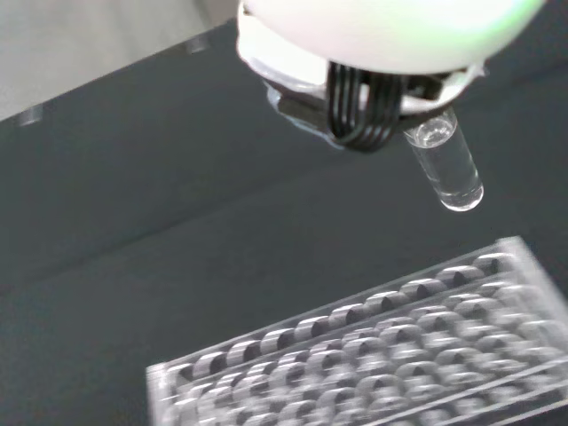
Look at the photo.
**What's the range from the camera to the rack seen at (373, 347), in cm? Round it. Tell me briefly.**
Looks like 38 cm.

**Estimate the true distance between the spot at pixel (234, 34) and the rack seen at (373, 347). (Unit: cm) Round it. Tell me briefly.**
About 51 cm.

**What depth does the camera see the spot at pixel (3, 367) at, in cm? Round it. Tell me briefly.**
Maybe 49 cm.

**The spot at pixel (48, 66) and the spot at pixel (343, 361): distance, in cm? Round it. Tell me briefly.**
Straight line: 126 cm.

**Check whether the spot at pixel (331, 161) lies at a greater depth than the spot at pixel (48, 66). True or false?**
False.

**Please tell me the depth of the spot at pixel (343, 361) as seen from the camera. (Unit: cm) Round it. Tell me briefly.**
About 38 cm from the camera.

